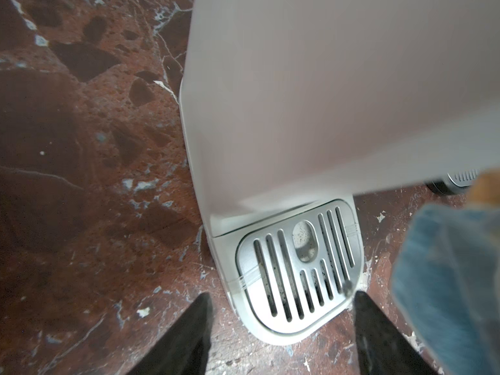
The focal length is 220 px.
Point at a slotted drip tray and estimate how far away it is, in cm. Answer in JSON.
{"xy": [304, 253], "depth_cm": 16.7}
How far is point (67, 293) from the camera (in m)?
0.12
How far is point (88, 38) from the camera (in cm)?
13.6
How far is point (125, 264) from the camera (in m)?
0.13
